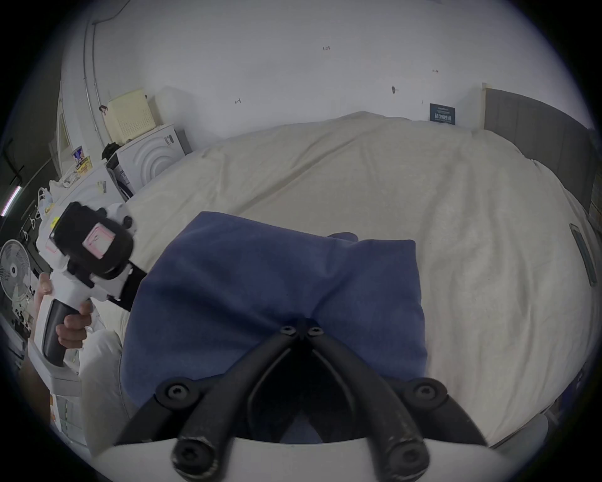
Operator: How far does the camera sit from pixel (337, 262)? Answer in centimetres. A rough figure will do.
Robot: 14 cm
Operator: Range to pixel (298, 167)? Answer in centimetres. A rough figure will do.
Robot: 33 cm
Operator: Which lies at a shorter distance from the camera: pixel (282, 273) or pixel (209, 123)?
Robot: pixel (282, 273)
